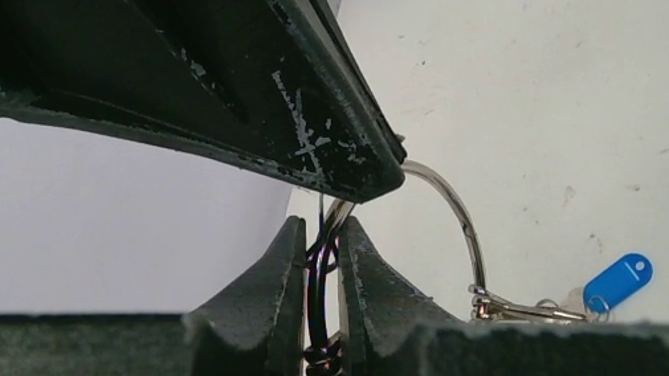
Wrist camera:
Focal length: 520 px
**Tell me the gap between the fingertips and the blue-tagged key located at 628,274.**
~26.5 cm.

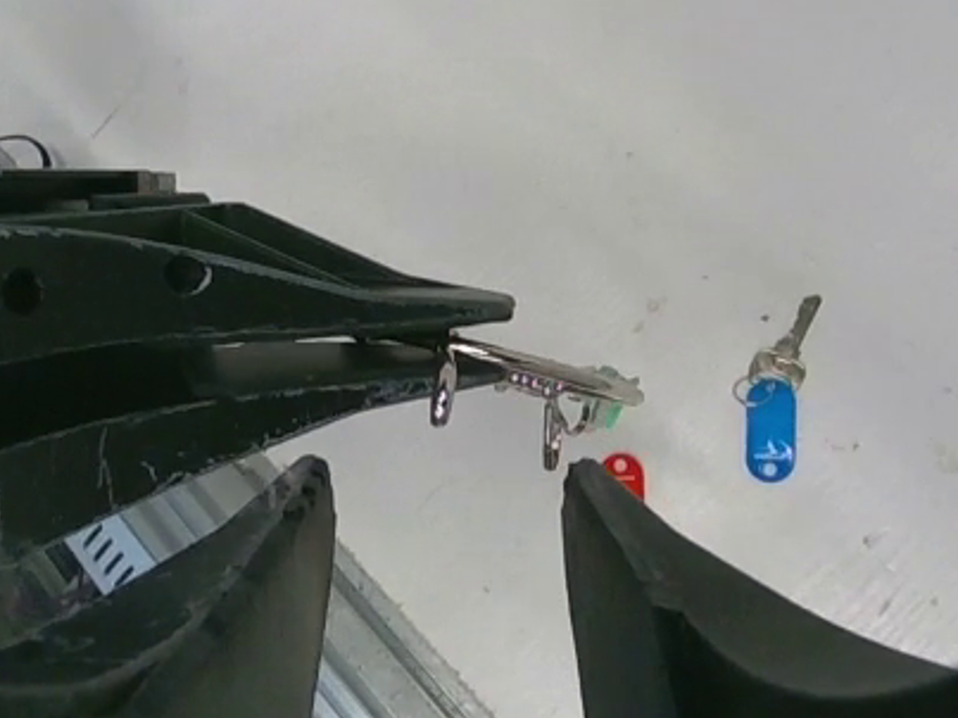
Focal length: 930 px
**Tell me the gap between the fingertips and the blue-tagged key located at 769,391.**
~32.4 cm.

